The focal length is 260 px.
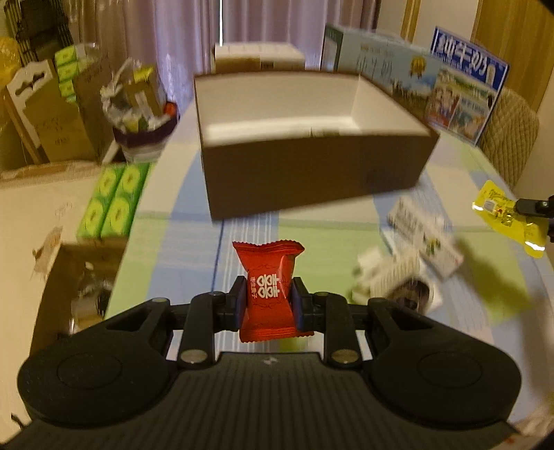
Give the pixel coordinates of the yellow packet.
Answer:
[509, 218]

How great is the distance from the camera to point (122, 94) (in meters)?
0.808

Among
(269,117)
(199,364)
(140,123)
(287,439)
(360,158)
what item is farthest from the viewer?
(140,123)

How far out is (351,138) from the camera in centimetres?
28.0

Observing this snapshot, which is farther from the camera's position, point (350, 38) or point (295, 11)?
point (295, 11)

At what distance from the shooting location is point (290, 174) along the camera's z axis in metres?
0.299

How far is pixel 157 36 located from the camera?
1.081 meters

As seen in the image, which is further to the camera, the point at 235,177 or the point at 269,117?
the point at 269,117

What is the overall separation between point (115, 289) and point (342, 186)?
0.318m

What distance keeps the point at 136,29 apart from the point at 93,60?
43.3 centimetres

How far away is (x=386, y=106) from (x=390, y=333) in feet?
1.532

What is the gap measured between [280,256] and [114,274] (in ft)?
1.790

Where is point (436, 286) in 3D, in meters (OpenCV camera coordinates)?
(0.217, 0.087, 0.285)

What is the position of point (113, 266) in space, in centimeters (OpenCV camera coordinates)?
(-36.8, 10.6, 51.2)

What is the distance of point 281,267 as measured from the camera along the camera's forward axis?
140 mm

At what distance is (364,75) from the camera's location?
45.1cm

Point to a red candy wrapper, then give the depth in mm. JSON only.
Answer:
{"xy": [268, 273], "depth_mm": 138}

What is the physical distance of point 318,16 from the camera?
1.052m

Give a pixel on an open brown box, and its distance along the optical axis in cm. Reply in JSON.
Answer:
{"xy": [312, 173], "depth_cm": 30.8}

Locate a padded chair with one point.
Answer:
[509, 135]

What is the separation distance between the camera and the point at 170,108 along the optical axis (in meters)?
0.983
